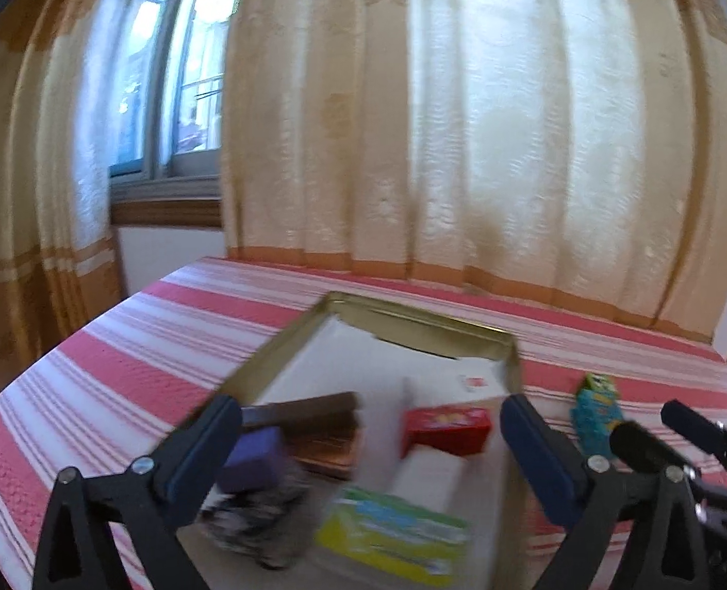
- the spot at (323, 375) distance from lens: 27.2 cm.
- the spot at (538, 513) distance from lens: 15.3 cm.
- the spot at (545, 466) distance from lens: 6.9 cm.
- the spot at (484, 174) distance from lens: 43.9 cm.
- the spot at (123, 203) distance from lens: 62.3 cm.
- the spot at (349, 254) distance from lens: 51.8 cm.
